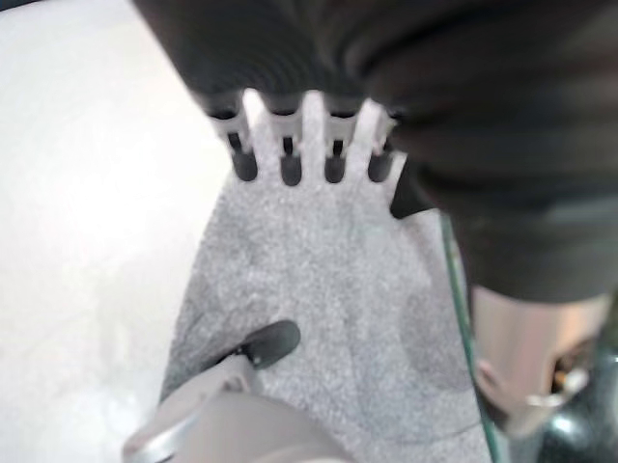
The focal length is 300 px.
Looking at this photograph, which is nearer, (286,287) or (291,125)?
(291,125)

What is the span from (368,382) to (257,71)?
62.6 cm

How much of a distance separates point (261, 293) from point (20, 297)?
0.45 m

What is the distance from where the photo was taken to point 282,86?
2.71 inches

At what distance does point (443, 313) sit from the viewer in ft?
2.23

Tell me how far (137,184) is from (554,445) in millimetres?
782

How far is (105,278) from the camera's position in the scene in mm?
606

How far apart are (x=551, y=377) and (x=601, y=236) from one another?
0.187 feet

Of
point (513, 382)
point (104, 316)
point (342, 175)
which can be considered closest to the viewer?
point (513, 382)

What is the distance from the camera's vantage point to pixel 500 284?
3.12 inches

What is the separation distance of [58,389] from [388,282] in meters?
0.66

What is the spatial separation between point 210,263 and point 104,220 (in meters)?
0.24

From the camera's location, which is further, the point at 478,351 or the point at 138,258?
the point at 138,258

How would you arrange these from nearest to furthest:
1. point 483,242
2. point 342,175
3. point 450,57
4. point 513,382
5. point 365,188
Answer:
point 450,57 < point 483,242 < point 513,382 < point 342,175 < point 365,188

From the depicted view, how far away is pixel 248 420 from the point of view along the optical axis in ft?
0.64

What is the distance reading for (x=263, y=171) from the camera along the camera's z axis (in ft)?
2.33

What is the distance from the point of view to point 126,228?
2.098 ft

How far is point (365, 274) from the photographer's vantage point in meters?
0.68

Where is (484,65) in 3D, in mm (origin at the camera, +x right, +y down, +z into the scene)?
(26, -28, 47)

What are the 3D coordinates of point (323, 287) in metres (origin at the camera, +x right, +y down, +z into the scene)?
(0.016, 0.082, 0.649)

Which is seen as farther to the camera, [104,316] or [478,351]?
[104,316]

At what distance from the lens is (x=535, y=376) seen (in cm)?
9.6

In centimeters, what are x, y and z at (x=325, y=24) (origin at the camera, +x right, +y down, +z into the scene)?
(0.2, -4.0, 5.4)
